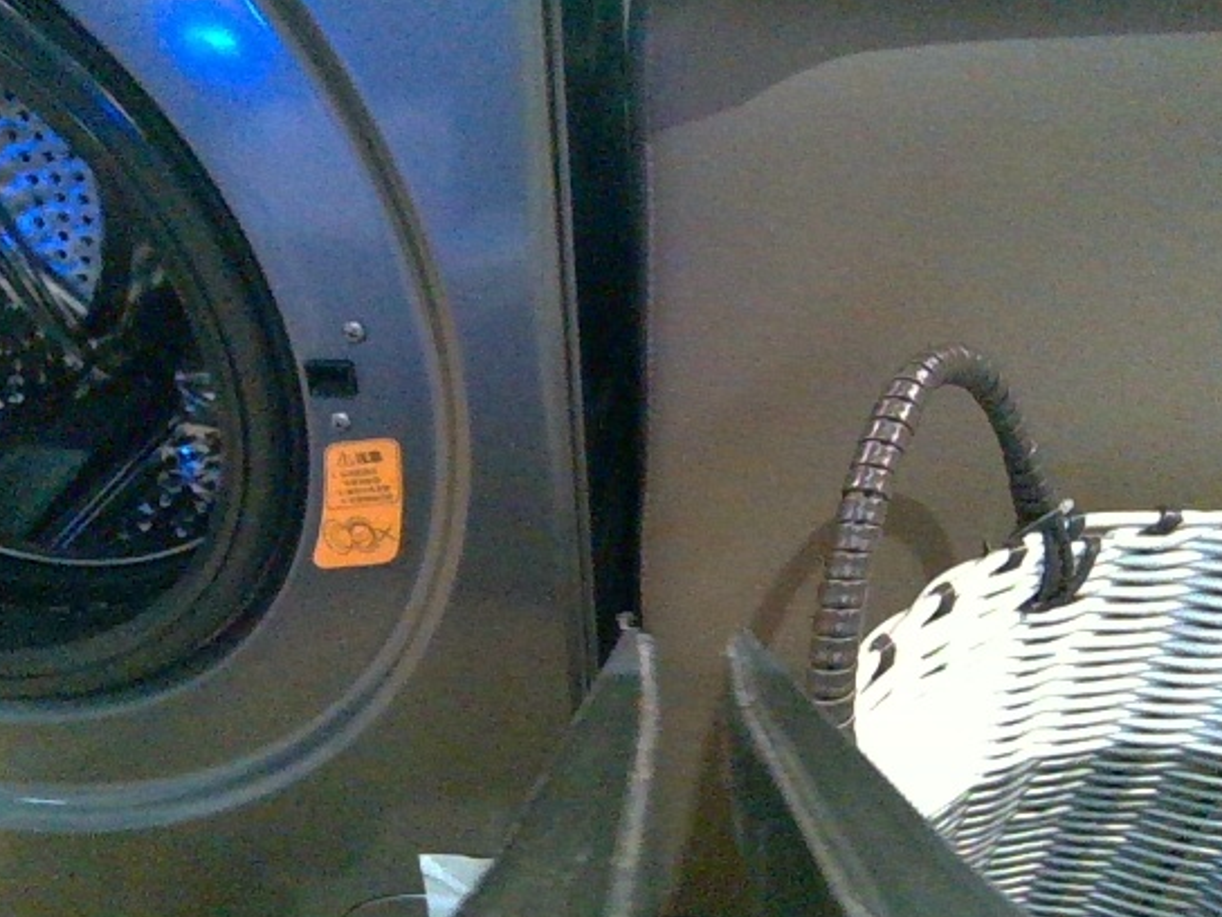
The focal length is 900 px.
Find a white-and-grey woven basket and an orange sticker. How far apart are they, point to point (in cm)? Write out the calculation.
White-and-grey woven basket: at (1128, 713), depth ≈ 35.1 cm
Orange sticker: at (360, 500), depth ≈ 35.4 cm
Difference in the image plane ≈ 31.6 cm
Depth difference = 35.4 − 35.1 = 0.3 cm
Distance = √(difference in the image plane² + depth difference²) = √(31.6² + 0.3²) = 31.6 cm
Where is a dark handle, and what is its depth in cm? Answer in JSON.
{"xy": [886, 428], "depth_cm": 21.6}
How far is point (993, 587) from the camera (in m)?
0.278
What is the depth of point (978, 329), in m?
0.316
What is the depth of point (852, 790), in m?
0.073
